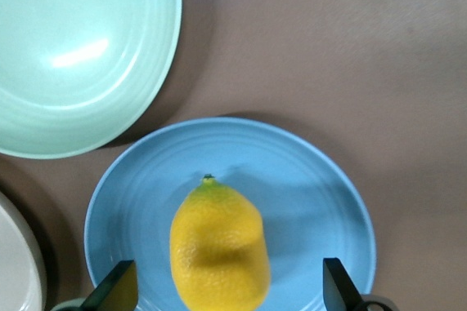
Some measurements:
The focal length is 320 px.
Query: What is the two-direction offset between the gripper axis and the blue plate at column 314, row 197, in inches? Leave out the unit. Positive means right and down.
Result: [2.1, -0.8]
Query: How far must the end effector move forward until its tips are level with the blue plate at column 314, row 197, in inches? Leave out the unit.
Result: 2.0
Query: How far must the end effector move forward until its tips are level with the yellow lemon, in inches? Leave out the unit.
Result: 0.2
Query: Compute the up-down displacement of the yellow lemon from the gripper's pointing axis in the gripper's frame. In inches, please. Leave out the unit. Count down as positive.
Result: -0.2
